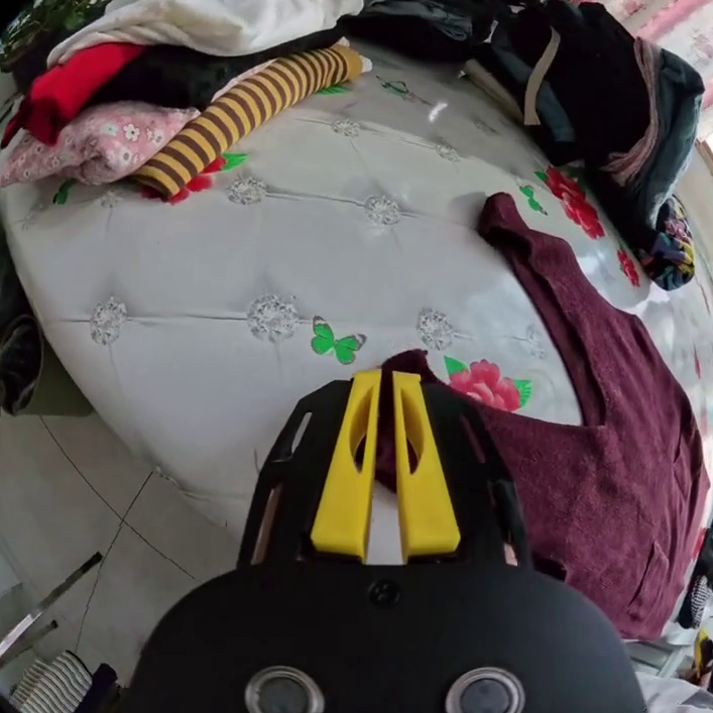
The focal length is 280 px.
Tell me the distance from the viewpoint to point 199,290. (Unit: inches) 7.5 in
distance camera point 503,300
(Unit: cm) 26.1 cm
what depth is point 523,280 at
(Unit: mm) 271 mm
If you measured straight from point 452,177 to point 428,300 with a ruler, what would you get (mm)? 175 mm
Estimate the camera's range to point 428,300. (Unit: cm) 23.8 cm
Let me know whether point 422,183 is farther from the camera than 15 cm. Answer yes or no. Yes
